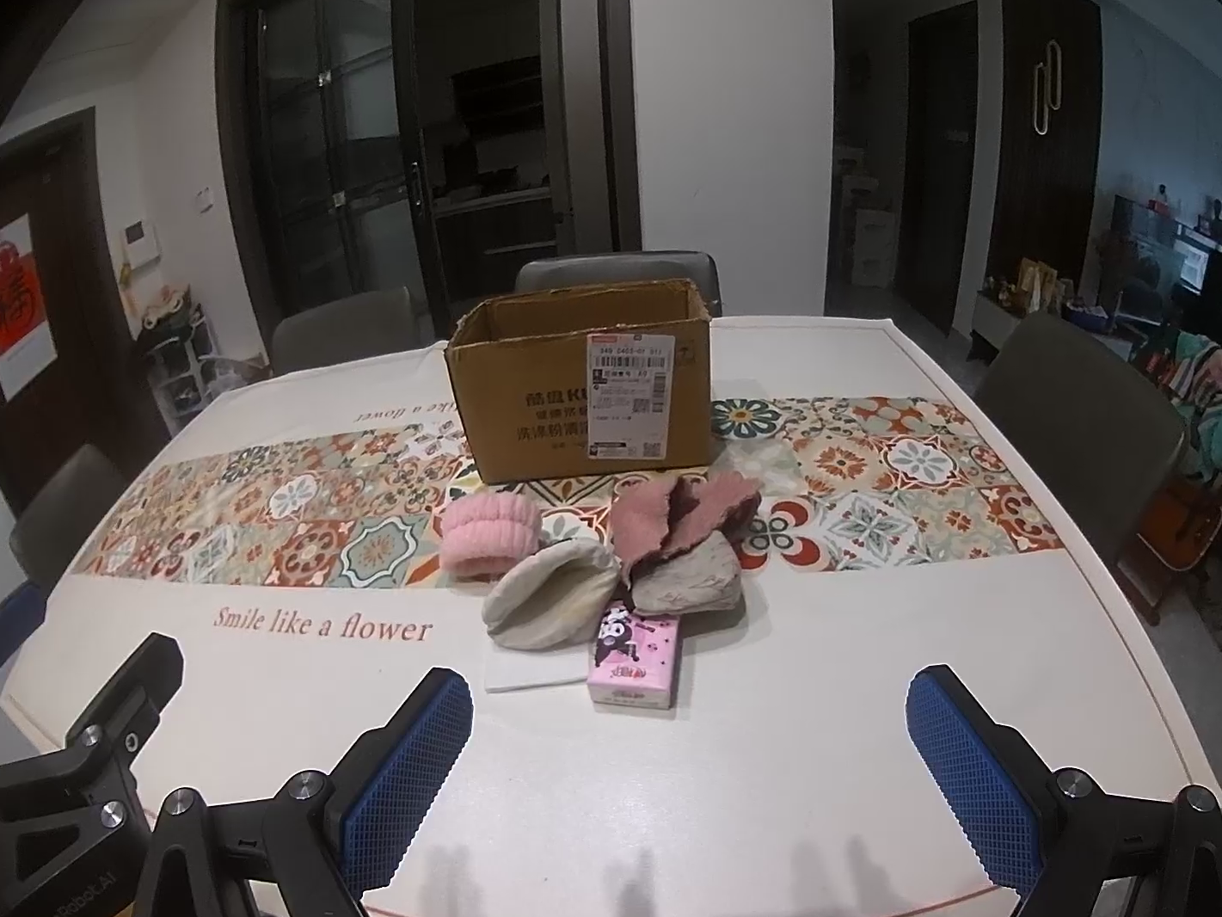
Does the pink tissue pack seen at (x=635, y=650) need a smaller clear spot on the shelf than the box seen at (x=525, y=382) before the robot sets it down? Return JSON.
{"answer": "yes"}
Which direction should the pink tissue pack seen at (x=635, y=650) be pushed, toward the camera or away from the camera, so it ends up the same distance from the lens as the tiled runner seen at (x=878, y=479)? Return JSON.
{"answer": "away from the camera"}
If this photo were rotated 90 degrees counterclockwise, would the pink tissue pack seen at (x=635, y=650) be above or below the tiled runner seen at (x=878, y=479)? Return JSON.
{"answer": "below"}
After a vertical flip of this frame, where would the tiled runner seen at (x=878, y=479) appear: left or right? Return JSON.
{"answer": "right"}
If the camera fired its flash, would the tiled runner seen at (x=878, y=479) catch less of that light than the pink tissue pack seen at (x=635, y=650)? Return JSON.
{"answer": "yes"}
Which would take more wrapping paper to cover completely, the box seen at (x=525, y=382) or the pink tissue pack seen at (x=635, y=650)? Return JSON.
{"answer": "the box"}
